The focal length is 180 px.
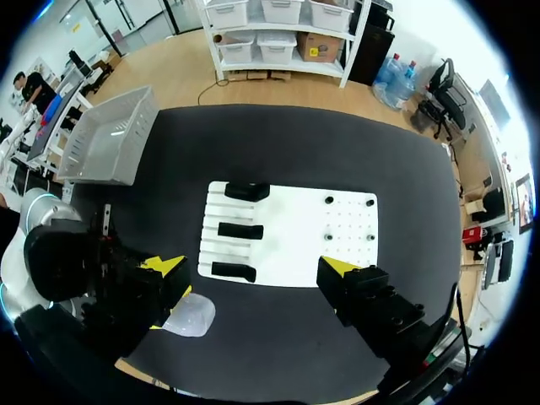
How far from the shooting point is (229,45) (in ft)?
3.385

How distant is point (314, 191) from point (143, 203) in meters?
0.318

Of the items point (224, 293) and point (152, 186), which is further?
point (152, 186)

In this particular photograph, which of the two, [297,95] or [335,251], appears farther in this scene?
[297,95]

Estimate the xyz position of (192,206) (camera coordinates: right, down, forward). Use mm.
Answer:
(-115, 16, 293)

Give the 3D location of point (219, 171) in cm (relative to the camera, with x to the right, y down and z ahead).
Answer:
(-7.0, -4.4, 30.7)

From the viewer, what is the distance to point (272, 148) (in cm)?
31.5

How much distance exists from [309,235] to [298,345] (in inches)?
7.70

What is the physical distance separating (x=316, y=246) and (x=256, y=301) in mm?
128

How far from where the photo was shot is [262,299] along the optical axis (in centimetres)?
24.5

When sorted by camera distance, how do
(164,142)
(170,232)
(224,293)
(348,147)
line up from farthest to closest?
(164,142) > (348,147) > (170,232) > (224,293)

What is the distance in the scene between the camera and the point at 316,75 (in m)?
1.368

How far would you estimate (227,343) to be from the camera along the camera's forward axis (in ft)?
0.732

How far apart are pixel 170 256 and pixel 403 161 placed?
1.663 feet

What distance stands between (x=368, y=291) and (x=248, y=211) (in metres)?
0.228

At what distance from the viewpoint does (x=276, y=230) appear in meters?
0.267

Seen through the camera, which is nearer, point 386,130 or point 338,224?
point 338,224

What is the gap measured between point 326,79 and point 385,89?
1.980ft

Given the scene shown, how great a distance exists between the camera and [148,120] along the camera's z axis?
0.329 m

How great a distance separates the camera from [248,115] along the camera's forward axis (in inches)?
13.38

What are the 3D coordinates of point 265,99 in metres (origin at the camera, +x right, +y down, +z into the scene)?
(0.047, -0.795, 1.297)

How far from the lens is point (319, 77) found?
1.360m

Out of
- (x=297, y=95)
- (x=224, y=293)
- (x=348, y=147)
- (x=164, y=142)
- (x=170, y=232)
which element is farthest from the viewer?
(x=297, y=95)
